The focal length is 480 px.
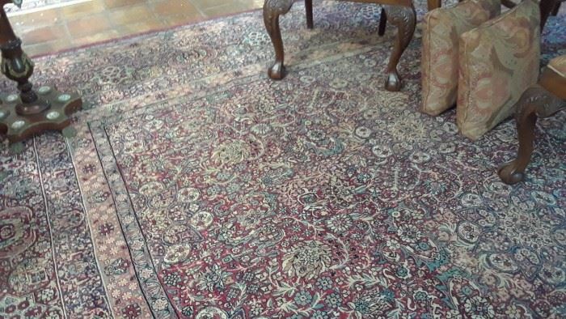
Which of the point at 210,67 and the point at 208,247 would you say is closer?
the point at 208,247

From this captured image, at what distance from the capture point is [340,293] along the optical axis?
1354 millimetres

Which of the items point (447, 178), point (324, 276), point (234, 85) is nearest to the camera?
point (324, 276)

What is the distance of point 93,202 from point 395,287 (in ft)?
3.44

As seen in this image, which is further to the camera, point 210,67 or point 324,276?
point 210,67

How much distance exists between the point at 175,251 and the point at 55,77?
1.37m

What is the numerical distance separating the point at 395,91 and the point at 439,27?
40 centimetres

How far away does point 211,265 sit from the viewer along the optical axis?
1.45 metres

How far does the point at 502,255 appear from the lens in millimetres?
1428

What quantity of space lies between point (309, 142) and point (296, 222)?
17.0 inches

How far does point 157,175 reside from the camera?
1.79m

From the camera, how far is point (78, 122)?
2.06 meters

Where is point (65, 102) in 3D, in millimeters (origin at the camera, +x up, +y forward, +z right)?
(248, 2088, -946)

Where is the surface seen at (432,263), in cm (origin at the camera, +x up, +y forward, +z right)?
(-31, 142, 44)

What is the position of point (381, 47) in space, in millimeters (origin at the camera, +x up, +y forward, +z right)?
(572, 2455, 502)

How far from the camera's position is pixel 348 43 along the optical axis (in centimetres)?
251

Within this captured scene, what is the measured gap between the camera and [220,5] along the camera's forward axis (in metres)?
3.03

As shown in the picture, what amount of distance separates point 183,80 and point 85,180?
0.75 metres

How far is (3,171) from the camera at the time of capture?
1826 mm

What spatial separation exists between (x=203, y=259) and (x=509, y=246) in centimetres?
93

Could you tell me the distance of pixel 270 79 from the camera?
89.8 inches

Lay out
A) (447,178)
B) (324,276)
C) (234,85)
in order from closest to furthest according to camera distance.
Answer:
1. (324,276)
2. (447,178)
3. (234,85)
